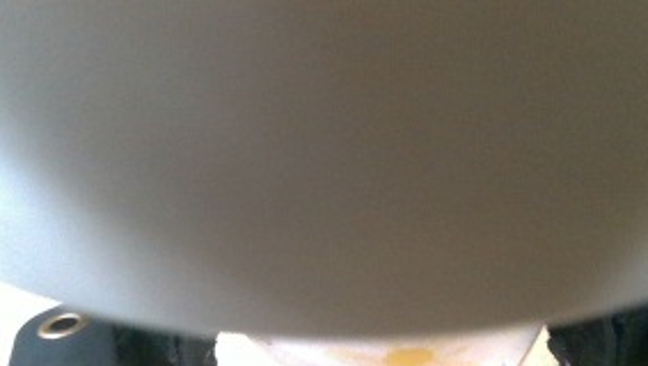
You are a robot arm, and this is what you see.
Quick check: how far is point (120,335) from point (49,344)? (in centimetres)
Approximately 0.8 cm

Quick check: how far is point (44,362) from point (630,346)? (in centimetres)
Approximately 8.0 cm

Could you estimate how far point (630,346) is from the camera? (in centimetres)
Approximately 7.1 cm

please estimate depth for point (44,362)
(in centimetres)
Approximately 6.1 cm

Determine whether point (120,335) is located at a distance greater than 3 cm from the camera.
Yes

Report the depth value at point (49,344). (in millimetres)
Approximately 64 mm

